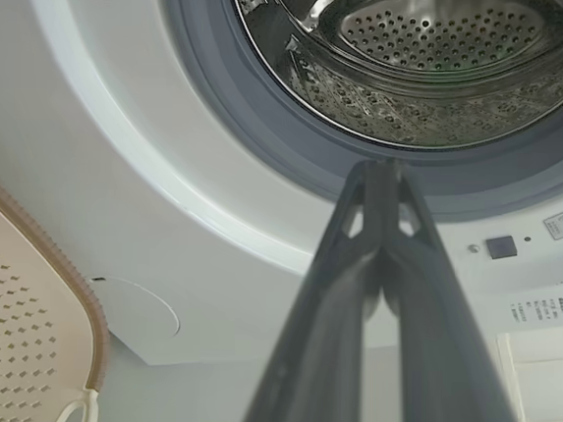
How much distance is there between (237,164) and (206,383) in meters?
0.474

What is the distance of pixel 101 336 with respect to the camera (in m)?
0.472

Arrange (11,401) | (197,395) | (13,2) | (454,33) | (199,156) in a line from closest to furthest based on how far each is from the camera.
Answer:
(13,2), (199,156), (11,401), (454,33), (197,395)

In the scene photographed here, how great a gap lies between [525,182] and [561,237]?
0.068m

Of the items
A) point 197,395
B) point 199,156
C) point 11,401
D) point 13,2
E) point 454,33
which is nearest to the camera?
point 13,2

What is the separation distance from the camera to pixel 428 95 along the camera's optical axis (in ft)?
2.326

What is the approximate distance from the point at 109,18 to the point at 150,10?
33 millimetres

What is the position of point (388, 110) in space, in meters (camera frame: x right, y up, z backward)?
(0.156, 0.149, -0.702)

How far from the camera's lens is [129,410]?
2.199ft

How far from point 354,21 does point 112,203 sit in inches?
17.06

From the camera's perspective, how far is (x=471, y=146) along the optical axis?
398 millimetres

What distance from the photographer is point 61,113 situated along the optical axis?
400 millimetres

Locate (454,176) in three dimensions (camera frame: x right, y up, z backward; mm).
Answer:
(141, 27, -384)

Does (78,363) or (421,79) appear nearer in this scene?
(78,363)

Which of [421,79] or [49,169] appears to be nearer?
[49,169]

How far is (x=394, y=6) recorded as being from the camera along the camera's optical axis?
25.71 inches

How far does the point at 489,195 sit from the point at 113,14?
303 millimetres

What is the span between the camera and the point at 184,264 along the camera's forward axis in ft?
1.609

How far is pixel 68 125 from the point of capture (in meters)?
0.407

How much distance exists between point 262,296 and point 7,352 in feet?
0.752

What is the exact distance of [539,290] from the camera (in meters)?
0.383

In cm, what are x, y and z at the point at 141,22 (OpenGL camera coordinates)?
(-9.6, 13.1, -34.8)

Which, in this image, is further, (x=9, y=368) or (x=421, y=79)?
(x=421, y=79)
